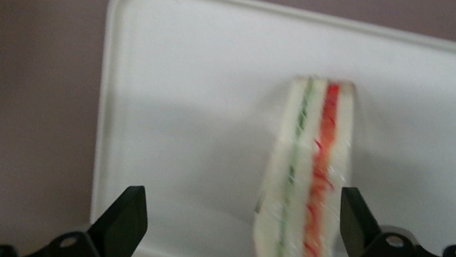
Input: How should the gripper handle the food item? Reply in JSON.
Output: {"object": "sandwich", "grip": "gentle, from both sides", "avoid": "squeezing hard enough to crush it"}
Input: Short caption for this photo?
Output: Layered sandwich on a white tray
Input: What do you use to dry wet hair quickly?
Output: A hair dryer
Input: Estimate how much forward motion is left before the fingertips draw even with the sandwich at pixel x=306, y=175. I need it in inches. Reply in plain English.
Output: Projected onto the approach axis, the distance from the fingertips to the sandwich at pixel x=306, y=175 comes to 2.3 inches.
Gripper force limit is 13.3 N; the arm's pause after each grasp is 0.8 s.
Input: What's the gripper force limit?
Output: 13.3 N
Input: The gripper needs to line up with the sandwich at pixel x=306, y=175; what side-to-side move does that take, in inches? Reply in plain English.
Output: The horizontal offset in the image from the tool tip to the sandwich at pixel x=306, y=175 is 1.4 inches right.
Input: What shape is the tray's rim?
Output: The visible part of the rim has straight sides meeting at a rounded corner, like a rectangle.
